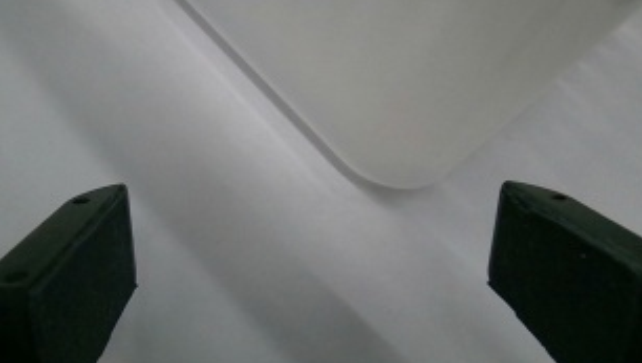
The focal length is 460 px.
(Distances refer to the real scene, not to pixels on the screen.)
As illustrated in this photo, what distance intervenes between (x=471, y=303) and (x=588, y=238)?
6.8 centimetres

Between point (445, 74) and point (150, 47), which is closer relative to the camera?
point (445, 74)

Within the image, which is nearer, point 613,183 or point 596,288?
point 596,288

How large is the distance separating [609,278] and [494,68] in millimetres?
47

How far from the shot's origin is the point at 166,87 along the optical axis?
0.468ft

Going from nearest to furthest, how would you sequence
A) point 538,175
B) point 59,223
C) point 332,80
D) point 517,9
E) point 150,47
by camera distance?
point 59,223 < point 517,9 < point 332,80 < point 150,47 < point 538,175

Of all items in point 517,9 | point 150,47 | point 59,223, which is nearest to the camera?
point 59,223

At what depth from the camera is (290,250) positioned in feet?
0.42

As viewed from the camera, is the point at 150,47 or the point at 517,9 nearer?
the point at 517,9

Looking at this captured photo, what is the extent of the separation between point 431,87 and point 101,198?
76mm

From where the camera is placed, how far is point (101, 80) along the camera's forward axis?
135 mm

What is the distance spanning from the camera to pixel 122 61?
14.2 cm

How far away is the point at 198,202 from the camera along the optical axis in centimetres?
12.5

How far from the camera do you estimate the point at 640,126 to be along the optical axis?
0.23m

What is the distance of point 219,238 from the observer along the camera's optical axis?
0.12m

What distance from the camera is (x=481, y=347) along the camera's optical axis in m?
0.13

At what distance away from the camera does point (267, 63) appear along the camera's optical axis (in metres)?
0.14

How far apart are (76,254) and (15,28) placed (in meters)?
0.12

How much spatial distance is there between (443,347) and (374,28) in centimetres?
8.6

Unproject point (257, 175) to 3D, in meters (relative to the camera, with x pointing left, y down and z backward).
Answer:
(0.020, -0.002, -0.137)

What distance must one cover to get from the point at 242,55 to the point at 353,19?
0.05 m

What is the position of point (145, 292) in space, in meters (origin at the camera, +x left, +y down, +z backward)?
(0.043, 0.027, -0.107)

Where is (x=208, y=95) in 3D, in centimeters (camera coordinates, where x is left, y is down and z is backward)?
(3.7, -2.8, -14.7)
